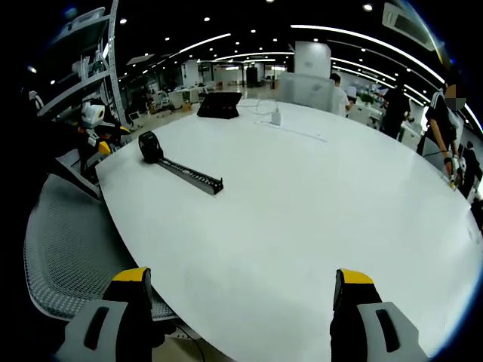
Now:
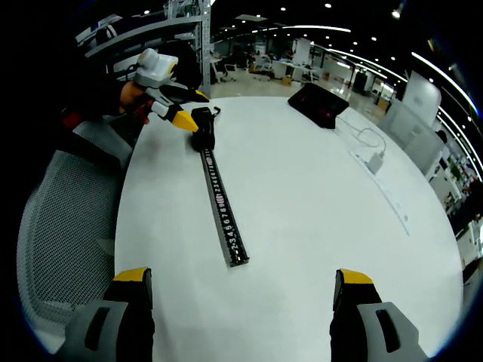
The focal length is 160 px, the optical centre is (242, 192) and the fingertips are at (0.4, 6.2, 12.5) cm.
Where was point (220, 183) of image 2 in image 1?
[187, 172]
